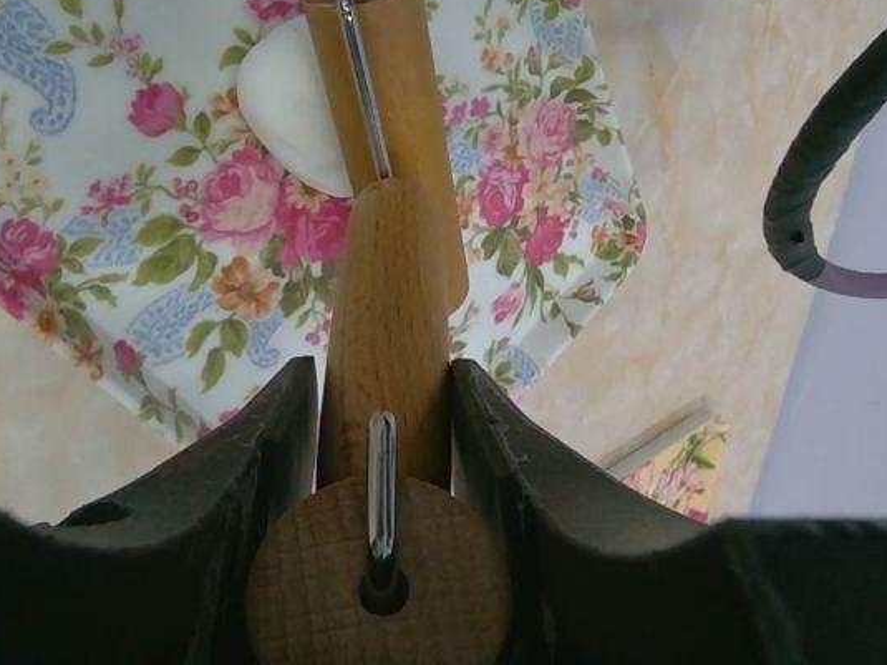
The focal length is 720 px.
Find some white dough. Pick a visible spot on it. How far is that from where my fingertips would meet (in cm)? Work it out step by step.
Where the fingertips would meet: at (384, 371), depth ≈ 14.9 cm
White dough: at (282, 101), depth ≈ 21.4 cm
Forward = object depth - fingertip depth = 21.4 - 14.9 = 6.5 cm
Right of the fingertips ≈ -3.2 cm
Down from the fingertips ≈ -7.1 cm
Straight-line distance = √(forward² + right² + down²) = √(6.5² + (-3.2)² + (-7.1)²) = 10.1 cm
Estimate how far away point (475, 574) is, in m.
0.08
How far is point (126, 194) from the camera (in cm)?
20.5
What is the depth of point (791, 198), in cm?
13.3
